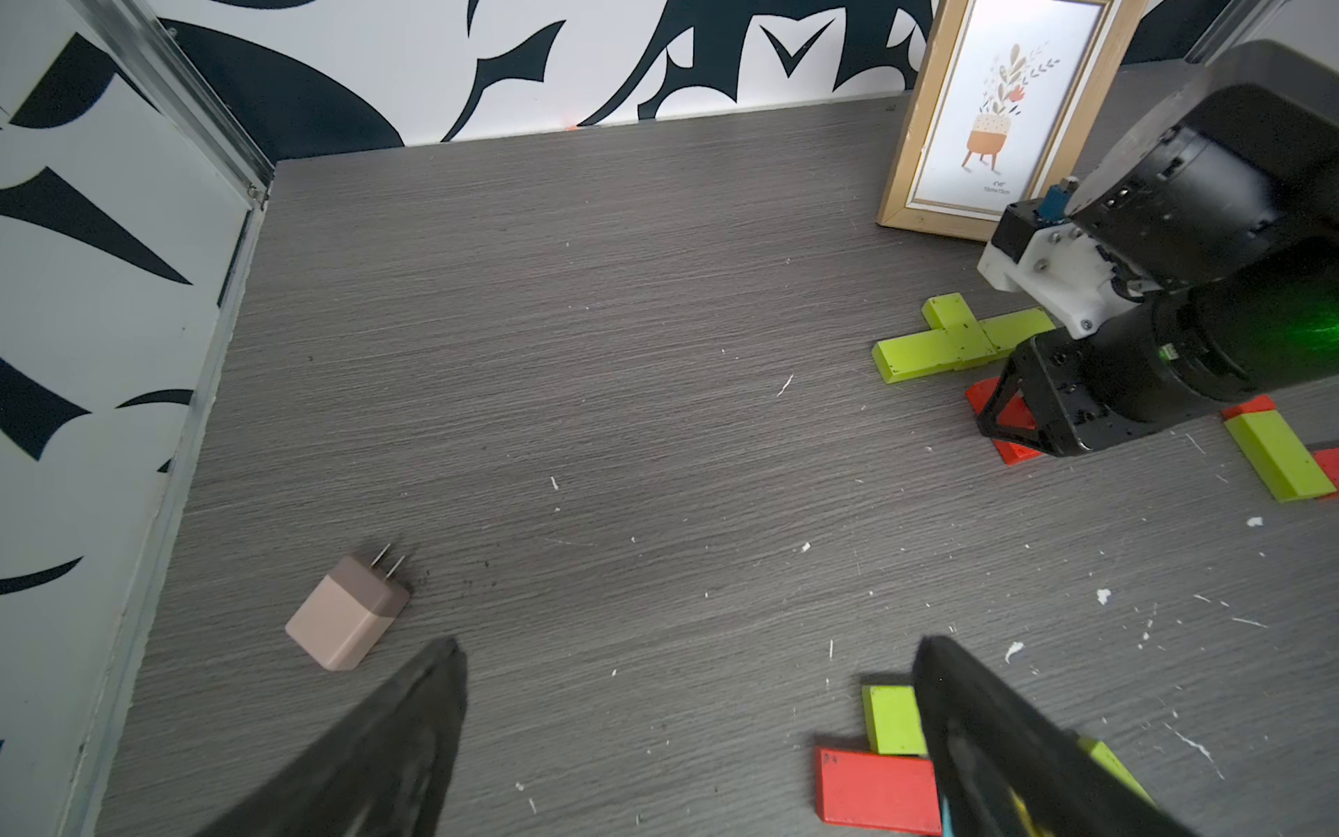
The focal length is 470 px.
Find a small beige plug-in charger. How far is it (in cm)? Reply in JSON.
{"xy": [351, 608], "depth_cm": 26.8}
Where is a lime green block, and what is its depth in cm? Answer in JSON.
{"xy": [895, 734], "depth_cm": 25.3}
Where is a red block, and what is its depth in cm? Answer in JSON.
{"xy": [876, 792], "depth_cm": 24.2}
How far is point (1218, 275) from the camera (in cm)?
18.2
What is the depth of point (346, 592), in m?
0.271
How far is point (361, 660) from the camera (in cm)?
27.8
